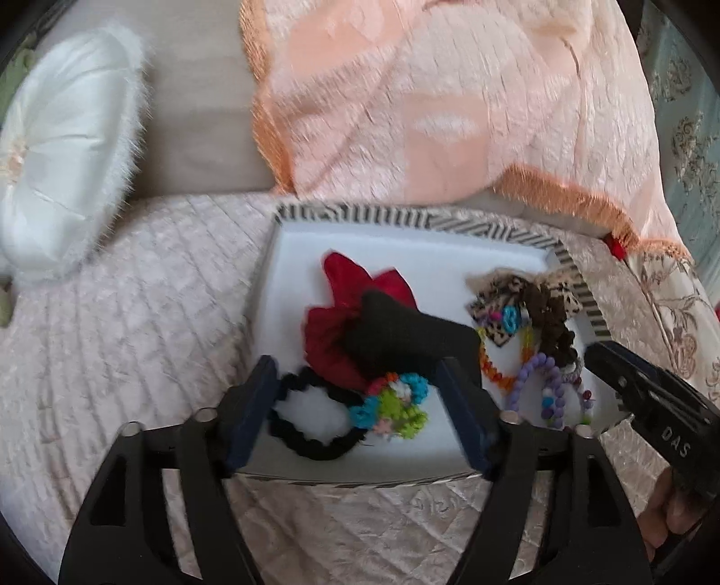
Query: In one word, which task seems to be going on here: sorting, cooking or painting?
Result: Sorting
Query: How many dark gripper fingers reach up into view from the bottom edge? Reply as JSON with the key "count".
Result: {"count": 2}
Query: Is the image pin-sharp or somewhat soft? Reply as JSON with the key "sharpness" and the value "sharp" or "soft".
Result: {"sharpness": "soft"}
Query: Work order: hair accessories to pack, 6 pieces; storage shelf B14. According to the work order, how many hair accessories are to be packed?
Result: 6 pieces
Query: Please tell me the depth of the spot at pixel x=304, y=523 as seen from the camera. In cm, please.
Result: Around 12.3 cm
